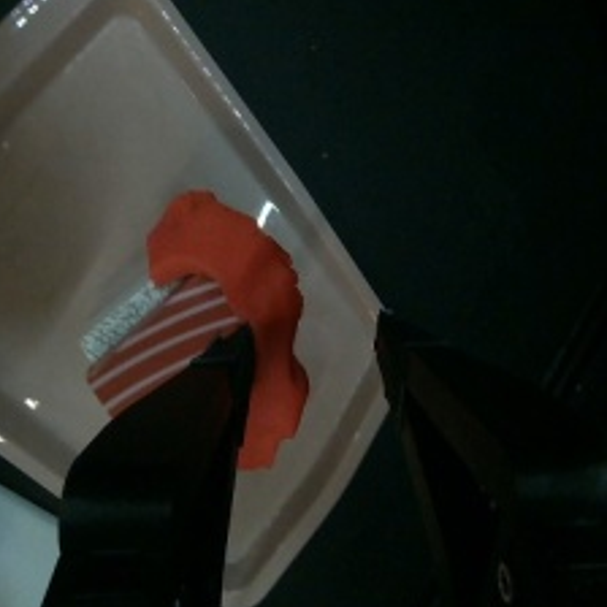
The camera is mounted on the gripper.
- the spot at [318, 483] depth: 0.232 metres
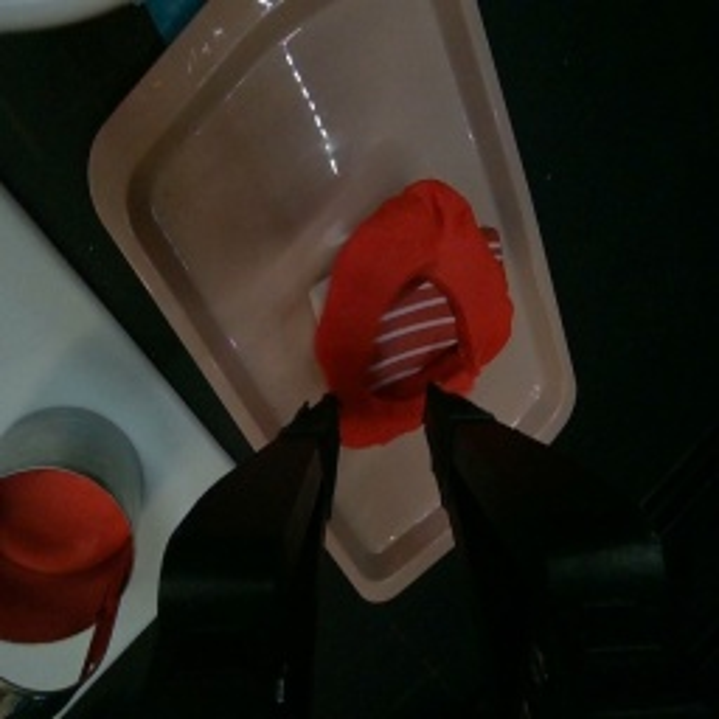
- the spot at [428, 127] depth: 0.183 metres
